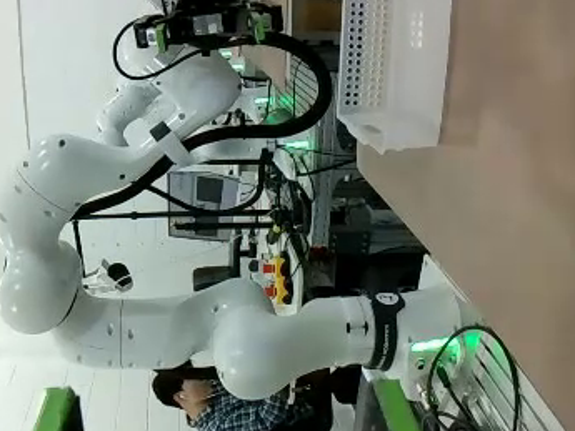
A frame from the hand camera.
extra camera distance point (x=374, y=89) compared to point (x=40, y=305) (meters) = 0.126
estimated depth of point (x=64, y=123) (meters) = 4.458
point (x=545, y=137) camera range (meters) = 0.502
